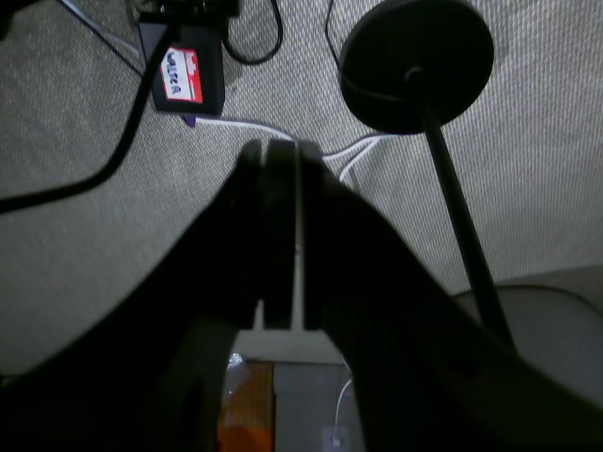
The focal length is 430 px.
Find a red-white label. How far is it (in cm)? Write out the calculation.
Pixel: (182, 78)
Edges: (176, 48), (183, 102)
Apparent size = √((183 - 176)² + (102 - 48)²) = 54 px
Actual size ≈ 6.5 cm
Depth = focal length × actual size / apparent size = 430 × 6.5 / 54 = 51.8 cm
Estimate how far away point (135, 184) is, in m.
0.729
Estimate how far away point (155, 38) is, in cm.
49.1
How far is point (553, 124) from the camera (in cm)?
63.9
